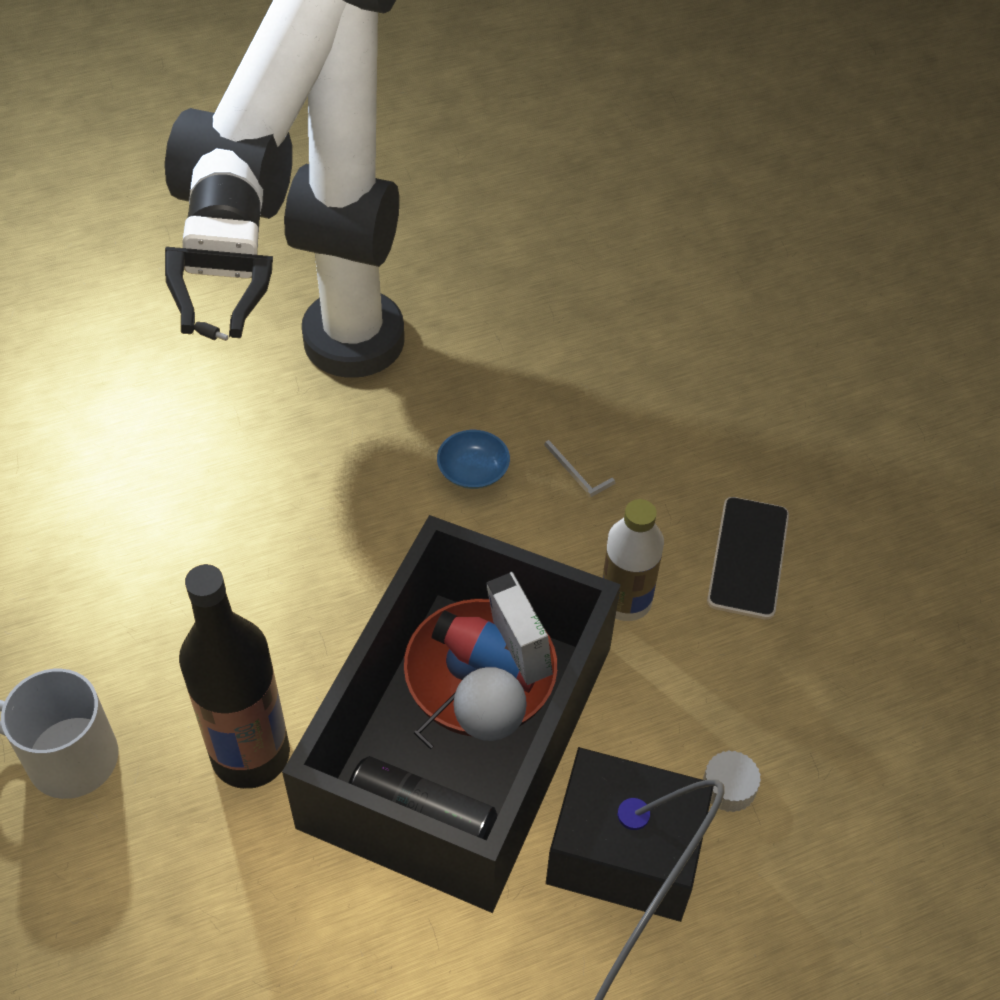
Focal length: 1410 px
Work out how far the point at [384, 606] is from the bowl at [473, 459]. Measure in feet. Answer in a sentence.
I get 1.0 ft.
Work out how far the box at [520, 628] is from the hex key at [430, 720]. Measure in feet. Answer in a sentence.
I get 0.4 ft.
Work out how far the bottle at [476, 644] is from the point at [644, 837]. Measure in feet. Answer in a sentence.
I get 0.8 ft.
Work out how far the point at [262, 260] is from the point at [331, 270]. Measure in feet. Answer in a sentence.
I get 0.8 ft.
